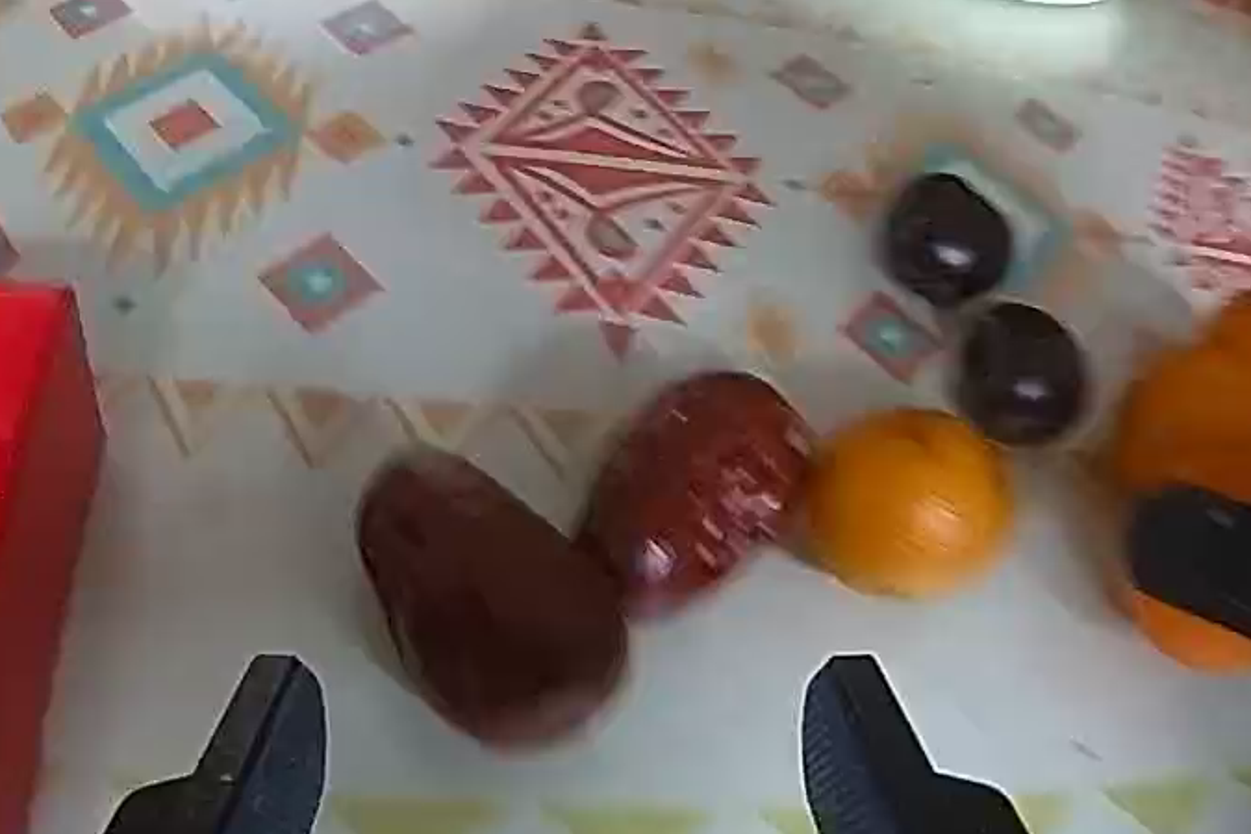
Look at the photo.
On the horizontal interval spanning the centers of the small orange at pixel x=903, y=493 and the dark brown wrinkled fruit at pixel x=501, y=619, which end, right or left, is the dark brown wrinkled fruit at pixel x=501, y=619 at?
Left
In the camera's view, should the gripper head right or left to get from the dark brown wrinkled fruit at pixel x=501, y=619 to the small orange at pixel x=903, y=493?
Right
